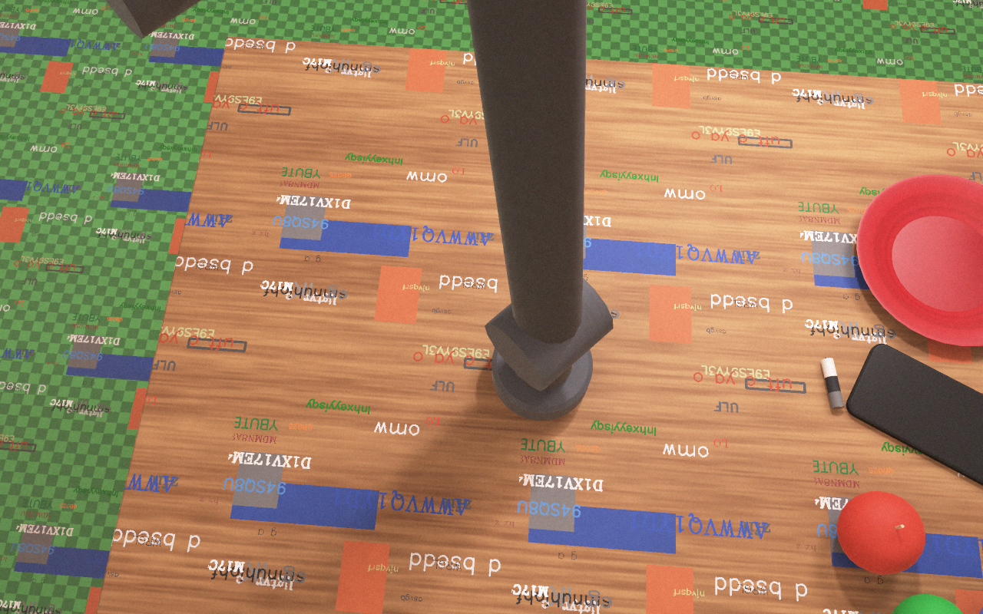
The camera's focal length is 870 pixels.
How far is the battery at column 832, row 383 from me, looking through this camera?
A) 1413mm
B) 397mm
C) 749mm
C
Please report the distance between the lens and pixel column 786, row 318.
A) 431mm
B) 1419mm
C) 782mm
C
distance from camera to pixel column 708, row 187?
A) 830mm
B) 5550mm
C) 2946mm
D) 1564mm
A
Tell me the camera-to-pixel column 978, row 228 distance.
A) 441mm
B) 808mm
B
